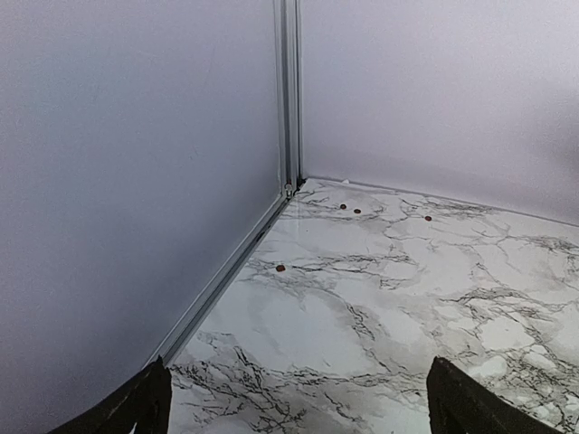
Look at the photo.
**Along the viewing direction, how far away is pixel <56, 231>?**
About 15.1 cm from the camera.

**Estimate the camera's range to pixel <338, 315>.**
Around 25.7 cm.

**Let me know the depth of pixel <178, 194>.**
Close to 27.0 cm.

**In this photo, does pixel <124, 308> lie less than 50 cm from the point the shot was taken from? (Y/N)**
Y

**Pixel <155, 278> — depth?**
Looks like 24.8 cm.

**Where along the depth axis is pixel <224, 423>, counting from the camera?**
Approximately 17.4 cm.

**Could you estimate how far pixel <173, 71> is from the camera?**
The depth is 23.3 cm.

